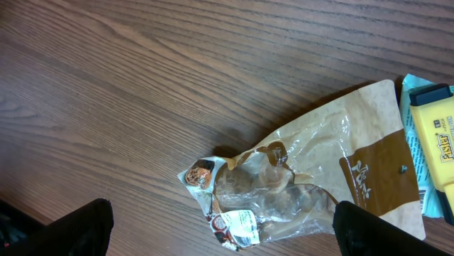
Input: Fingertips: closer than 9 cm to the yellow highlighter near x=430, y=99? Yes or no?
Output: No
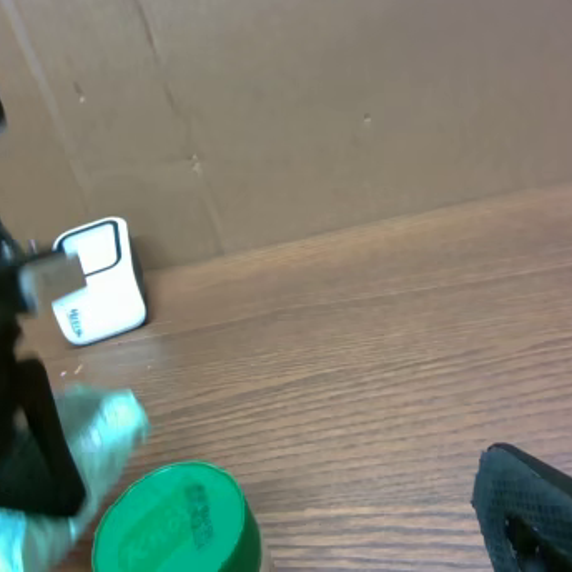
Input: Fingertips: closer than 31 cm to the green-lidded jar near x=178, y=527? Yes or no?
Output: Yes
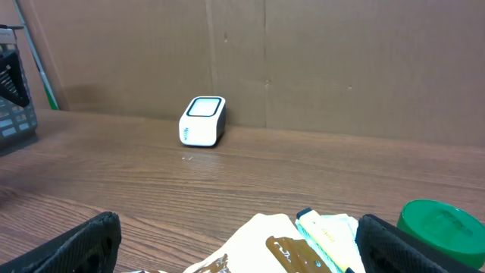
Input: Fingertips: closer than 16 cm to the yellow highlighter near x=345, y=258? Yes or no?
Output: No
